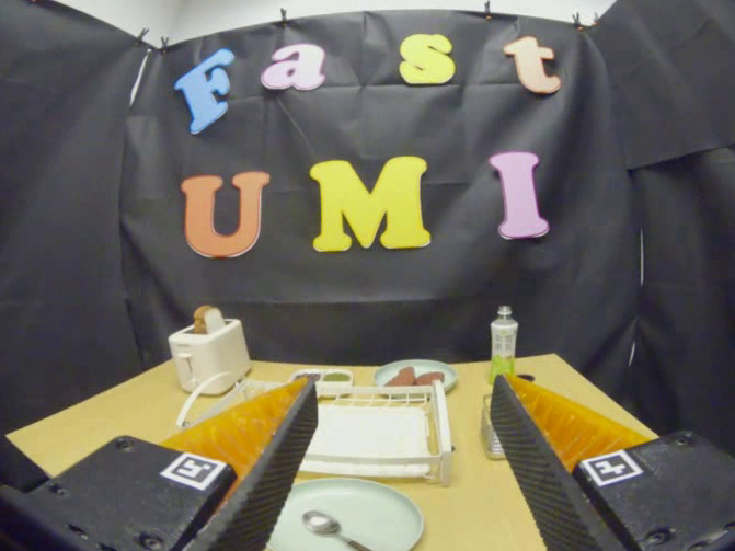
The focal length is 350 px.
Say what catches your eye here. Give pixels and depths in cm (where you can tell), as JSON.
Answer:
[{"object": "wooden table", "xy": [483, 519]}, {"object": "pale green plate", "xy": [363, 521]}, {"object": "green-topped bottle", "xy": [503, 344], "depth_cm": 71.8}, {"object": "white toaster", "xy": [208, 353], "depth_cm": 70.5}, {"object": "small wire basket", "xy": [491, 432]}, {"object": "white dish rack", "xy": [379, 437], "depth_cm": 53.3}]

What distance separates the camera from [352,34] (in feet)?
3.225

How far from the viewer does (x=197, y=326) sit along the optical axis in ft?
2.558

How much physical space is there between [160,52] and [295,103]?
2.703ft

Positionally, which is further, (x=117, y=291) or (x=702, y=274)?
(x=117, y=291)

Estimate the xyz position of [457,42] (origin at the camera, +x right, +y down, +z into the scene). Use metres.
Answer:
(0.299, -0.953, 0.964)

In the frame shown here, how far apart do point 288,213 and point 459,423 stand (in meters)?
0.802

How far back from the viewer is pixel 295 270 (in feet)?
3.428

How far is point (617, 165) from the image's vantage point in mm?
916

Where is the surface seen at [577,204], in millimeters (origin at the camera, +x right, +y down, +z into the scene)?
(667, -250, 960)

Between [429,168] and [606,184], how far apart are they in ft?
1.971

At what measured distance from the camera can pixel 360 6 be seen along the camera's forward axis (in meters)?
0.996

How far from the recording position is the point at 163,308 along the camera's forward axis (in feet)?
3.490

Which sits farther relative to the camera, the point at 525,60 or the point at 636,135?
the point at 525,60

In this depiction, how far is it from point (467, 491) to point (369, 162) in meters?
0.979

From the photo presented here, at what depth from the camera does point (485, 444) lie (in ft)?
1.528

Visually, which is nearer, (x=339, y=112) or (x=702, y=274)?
(x=702, y=274)

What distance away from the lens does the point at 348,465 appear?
433 millimetres
